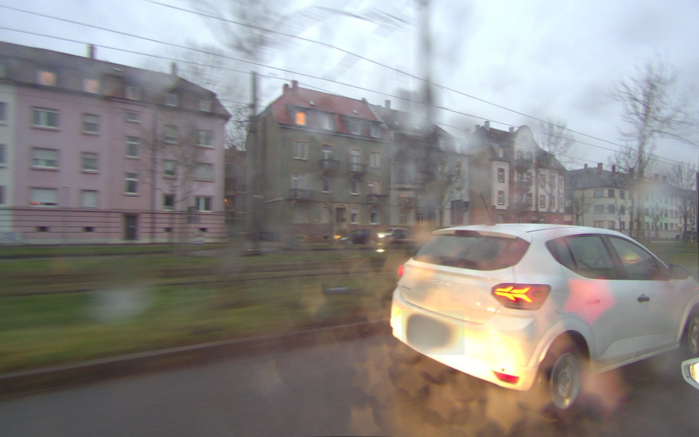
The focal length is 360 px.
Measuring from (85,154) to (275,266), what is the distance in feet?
94.2

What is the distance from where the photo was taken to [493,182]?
184ft

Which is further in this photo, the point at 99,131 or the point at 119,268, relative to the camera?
the point at 99,131

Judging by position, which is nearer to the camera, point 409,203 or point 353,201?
point 409,203

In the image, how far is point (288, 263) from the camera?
1160 centimetres

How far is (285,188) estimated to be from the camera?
39014 millimetres

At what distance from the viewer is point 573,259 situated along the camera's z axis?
121 inches

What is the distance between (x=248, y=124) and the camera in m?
5.18

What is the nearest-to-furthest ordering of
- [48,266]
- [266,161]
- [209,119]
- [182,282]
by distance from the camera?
1. [209,119]
2. [182,282]
3. [48,266]
4. [266,161]

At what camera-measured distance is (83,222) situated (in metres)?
30.0

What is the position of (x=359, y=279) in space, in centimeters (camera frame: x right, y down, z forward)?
(16, 129, 821)

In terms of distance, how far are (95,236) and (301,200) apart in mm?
19067

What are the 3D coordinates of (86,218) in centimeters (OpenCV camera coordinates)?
(-2229, -21, 3012)

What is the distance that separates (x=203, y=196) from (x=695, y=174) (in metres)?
56.3

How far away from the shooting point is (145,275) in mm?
8567

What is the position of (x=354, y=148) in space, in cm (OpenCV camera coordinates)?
(34, -855, 4357)

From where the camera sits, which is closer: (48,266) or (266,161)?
(48,266)

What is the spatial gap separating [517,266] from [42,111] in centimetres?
3806

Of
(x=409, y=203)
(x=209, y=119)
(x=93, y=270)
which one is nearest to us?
(x=209, y=119)

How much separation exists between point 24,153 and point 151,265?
89.0 feet

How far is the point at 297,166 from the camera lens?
130 ft

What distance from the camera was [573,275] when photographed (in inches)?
119

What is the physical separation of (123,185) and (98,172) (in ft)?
6.84
